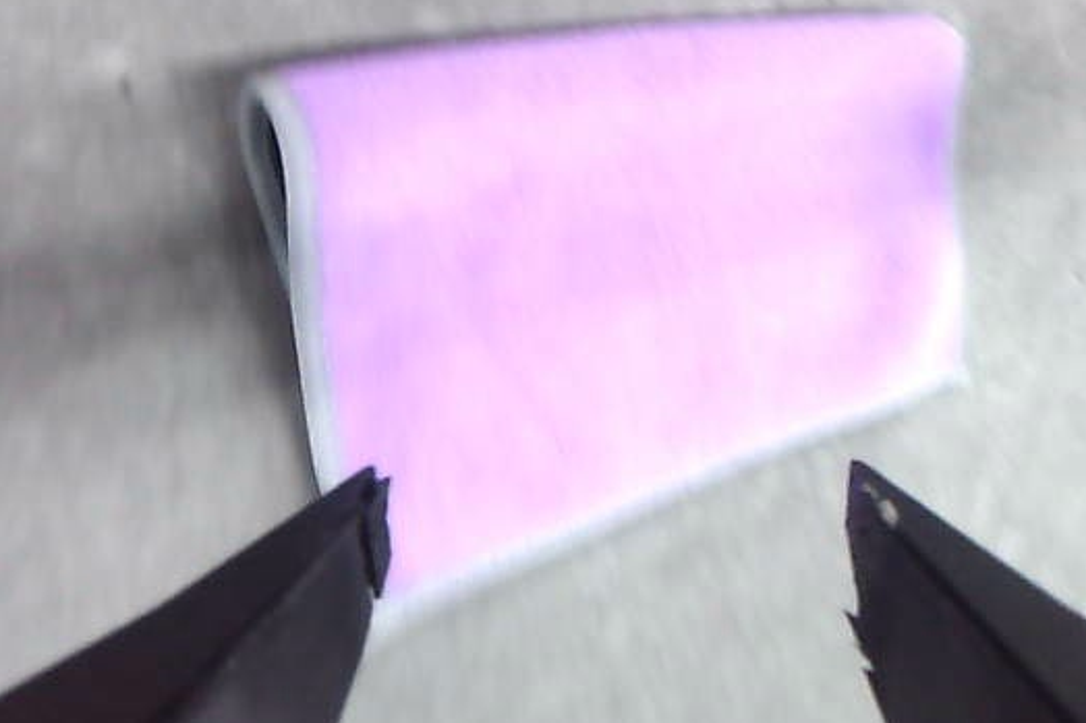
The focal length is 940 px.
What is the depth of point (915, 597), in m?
0.101
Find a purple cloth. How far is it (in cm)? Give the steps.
Location: (620, 262)
Opposite edges: (589, 29), (688, 488)
Size in the image = sqrt((688 - 589)^2 + (488 - 29)^2) = 470 px
Real size ≈ 13.0 cm
Distance from the camera = focal length * real size / size in the image = 940 * 13.0 / 470 = 26.0 cm
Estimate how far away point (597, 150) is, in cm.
24.6
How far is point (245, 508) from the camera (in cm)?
20.1
